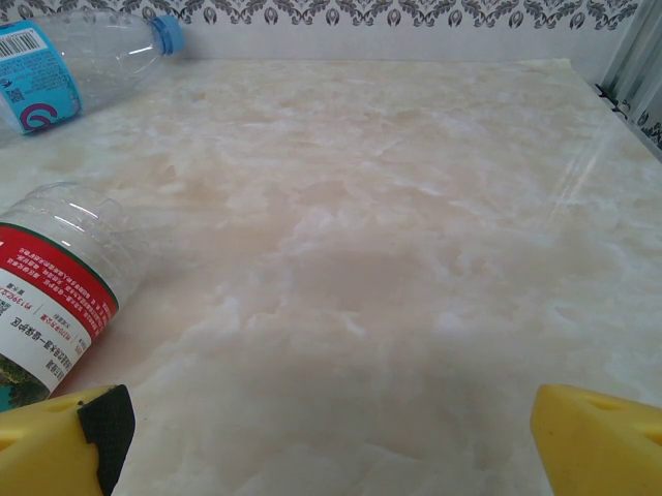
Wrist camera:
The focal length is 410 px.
The red-labelled bottle at pixel x=52, y=300 sideways from the fingers: how far?

107mm left

how far is the red-labelled bottle at pixel x=52, y=300 in front of gripper along the direction its pointing

About 62mm

how far forward along the approach axis is the blue-labelled bottle at pixel x=62, y=62 relative to the finger tips

About 263mm

